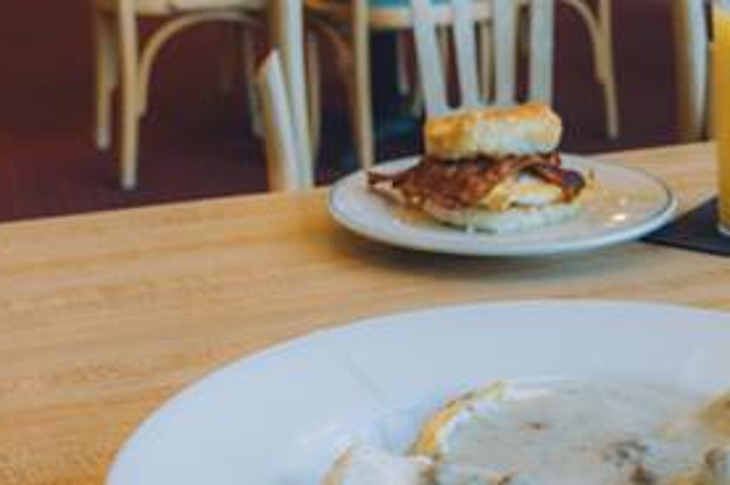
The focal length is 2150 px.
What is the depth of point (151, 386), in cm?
88.5
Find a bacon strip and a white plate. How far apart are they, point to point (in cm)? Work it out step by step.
Bacon strip: at (475, 180), depth ~ 103.8 cm
White plate: at (589, 230), depth ~ 104.4 cm
Difference in the image plane ~ 6.0 cm
Depth difference = 104.4 - 103.8 = 0.6 cm
Straight-line distance = sqrt(difference in the image plane**2 + depth difference**2) = sqrt(6.0**2 + 0.6**2) = 6.0 cm
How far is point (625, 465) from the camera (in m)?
0.76
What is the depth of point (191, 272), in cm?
102.0
